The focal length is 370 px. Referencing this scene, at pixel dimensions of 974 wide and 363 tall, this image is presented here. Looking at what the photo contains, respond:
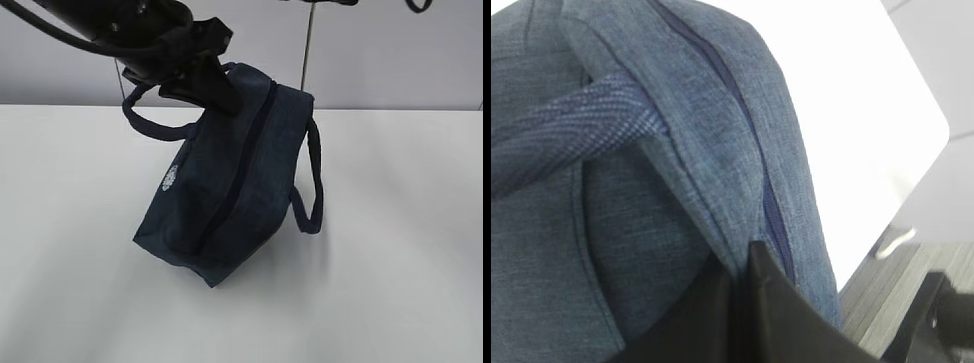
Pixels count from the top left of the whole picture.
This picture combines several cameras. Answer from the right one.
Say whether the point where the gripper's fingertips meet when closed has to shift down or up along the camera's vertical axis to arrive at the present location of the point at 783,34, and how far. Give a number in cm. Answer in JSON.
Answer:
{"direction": "up", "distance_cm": 21.7}

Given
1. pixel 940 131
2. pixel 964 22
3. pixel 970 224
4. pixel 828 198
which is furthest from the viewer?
pixel 970 224

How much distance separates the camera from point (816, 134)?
49.6cm

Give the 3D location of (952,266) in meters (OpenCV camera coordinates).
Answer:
(1.134, 0.504, 1.942)

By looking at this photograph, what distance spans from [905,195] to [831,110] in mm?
179

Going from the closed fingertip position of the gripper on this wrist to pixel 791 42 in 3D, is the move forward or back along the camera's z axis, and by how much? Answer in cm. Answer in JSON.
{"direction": "forward", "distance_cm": 38.8}

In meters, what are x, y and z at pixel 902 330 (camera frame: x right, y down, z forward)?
(0.220, 0.209, 0.486)

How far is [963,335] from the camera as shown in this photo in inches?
18.63

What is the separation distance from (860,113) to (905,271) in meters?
1.450

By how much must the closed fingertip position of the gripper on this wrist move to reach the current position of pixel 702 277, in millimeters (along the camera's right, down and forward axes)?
(-10, -8, -26)

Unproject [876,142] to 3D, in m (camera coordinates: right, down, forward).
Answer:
(0.214, -0.040, 0.557)

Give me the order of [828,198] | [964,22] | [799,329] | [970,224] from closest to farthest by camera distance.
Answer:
[799,329] < [828,198] < [964,22] < [970,224]

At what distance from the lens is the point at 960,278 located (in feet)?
6.387

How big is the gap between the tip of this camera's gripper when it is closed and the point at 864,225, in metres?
0.428

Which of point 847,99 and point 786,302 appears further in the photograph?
point 847,99

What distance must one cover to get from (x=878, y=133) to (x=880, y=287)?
4.241 feet

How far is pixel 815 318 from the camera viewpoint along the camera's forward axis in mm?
77

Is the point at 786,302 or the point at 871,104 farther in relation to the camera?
the point at 871,104

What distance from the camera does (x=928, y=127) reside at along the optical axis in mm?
640

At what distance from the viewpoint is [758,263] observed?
102 millimetres

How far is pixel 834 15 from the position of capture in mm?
569

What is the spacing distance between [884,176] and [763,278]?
1.658ft

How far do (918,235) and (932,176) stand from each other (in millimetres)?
445

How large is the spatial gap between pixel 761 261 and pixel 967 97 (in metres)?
1.117

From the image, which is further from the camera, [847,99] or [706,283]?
[847,99]

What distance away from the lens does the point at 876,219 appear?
0.521 m

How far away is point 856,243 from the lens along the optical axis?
1.609 feet
